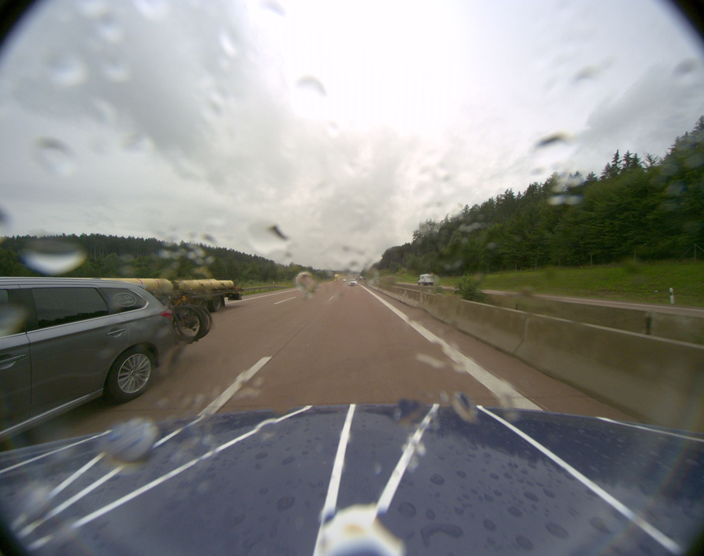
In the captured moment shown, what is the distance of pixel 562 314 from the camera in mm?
6134

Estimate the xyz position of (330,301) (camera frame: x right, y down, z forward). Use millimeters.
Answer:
(-1651, 1494, 17518)

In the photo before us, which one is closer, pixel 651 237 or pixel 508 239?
pixel 651 237

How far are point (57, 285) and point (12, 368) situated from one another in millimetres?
5897

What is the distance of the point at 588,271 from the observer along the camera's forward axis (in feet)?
104

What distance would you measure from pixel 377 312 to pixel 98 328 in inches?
372

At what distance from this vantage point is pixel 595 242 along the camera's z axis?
3452 centimetres

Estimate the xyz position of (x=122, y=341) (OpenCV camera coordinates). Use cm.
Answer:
(-298, 78, 318)

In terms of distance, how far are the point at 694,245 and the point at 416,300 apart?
1326 inches

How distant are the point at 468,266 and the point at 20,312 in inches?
3126

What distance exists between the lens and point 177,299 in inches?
198

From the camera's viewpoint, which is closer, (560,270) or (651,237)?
(651,237)

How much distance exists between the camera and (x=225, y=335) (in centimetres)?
776

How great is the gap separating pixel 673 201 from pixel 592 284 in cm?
1110

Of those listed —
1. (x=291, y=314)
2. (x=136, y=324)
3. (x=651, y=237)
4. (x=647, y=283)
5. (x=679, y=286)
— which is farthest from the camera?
(x=651, y=237)

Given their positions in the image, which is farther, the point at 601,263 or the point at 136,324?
the point at 601,263

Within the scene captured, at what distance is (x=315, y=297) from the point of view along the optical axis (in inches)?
853

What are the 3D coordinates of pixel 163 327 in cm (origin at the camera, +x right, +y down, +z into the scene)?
(-303, 75, 395)

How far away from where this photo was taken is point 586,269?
109 ft

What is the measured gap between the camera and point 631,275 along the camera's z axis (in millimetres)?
25351

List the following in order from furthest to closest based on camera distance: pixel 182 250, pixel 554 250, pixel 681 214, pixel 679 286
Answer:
1. pixel 182 250
2. pixel 554 250
3. pixel 681 214
4. pixel 679 286

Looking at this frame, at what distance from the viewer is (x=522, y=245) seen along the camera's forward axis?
163ft

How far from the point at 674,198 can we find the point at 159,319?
43.4 m
